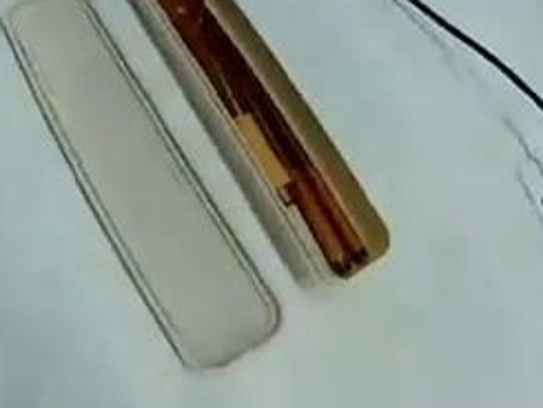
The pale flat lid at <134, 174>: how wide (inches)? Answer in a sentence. The breadth of the pale flat lid at <134, 174> is about 2.2 inches.
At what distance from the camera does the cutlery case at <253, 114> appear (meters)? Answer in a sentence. The cutlery case at <253, 114> has a depth from the camera of 0.253 meters.
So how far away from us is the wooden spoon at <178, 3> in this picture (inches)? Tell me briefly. The depth of the wooden spoon at <178, 3> is 10.3 inches.
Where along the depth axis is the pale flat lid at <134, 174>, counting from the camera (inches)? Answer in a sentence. The z-distance from the camera to the pale flat lid at <134, 174> is 9.2 inches.
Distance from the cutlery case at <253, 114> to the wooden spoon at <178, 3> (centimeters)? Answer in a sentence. The 3D distance between the wooden spoon at <178, 3> and the cutlery case at <253, 114> comes to 8.5 centimeters.
